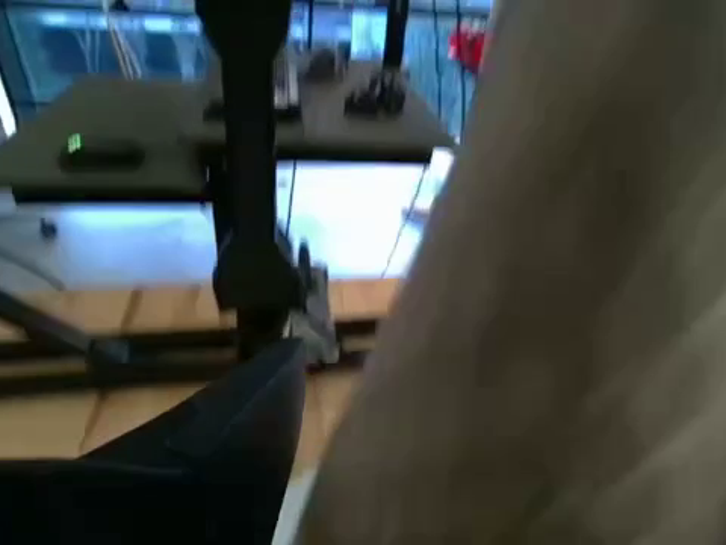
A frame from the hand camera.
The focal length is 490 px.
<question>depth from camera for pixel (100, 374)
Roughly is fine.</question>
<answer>0.53 m</answer>
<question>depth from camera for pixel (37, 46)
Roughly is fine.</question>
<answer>2.77 m</answer>
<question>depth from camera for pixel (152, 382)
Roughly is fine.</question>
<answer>0.54 m</answer>
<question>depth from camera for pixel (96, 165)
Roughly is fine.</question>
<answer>0.83 m</answer>
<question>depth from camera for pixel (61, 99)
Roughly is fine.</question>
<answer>1.04 m</answer>
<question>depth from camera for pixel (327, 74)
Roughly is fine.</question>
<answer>1.08 m</answer>
